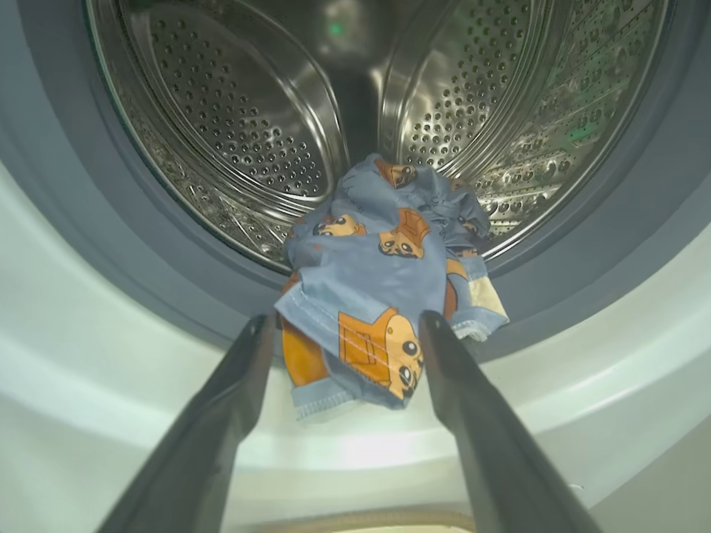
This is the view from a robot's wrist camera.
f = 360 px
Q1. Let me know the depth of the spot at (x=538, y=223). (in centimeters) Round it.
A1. 26

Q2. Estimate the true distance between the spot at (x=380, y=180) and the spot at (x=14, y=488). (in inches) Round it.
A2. 12

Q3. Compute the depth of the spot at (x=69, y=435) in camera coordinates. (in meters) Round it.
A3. 0.19

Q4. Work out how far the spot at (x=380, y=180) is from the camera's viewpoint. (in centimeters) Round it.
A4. 27

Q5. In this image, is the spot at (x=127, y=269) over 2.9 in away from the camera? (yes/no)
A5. Yes

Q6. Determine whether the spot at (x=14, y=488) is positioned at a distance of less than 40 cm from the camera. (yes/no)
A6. Yes

